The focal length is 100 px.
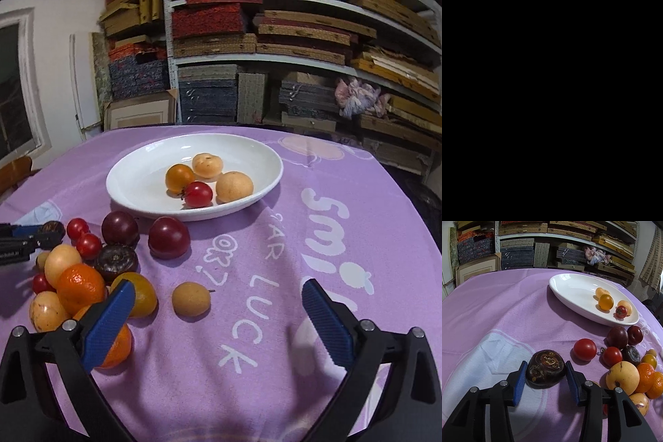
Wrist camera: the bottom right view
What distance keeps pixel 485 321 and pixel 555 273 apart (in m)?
0.35

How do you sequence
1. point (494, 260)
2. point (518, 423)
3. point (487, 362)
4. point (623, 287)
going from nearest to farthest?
point (518, 423) → point (487, 362) → point (623, 287) → point (494, 260)

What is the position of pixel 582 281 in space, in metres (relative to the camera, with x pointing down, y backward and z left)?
(-0.172, -0.324, -0.107)

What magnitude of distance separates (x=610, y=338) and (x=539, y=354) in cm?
11.6

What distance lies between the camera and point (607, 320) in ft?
0.52

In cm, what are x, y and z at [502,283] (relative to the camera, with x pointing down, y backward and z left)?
(-17.2, -30.8, 17.2)

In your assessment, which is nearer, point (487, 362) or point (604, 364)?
point (487, 362)

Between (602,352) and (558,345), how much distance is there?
70 millimetres

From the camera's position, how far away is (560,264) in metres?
1.08

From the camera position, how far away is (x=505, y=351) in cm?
13.1

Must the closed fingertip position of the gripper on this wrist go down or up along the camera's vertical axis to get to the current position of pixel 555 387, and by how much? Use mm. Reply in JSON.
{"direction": "down", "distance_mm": 25}

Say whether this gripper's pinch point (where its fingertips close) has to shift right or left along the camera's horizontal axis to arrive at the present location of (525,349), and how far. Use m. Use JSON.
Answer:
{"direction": "left", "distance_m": 0.030}

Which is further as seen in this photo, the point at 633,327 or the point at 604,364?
the point at 633,327

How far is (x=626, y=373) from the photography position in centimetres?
9.0

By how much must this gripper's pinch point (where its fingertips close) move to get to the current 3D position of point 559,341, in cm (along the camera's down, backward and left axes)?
(-2.7, -2.9, -1.8)

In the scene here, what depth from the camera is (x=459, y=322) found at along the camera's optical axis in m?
0.16

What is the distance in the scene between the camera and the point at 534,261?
104.9 cm

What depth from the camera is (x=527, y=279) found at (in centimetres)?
30.0

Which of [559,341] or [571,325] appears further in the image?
[571,325]

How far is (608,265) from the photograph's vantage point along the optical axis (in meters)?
1.02

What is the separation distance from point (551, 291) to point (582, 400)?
9.66 inches

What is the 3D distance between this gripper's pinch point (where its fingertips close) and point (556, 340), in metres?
0.04

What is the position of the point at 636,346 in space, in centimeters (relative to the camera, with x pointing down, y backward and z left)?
(3.0, -17.5, -18.7)

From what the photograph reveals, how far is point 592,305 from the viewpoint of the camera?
9.43 inches

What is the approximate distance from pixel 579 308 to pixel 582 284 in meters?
0.20

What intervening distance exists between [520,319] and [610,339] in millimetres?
155

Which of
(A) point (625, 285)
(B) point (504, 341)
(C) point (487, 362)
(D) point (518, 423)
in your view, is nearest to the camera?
(D) point (518, 423)
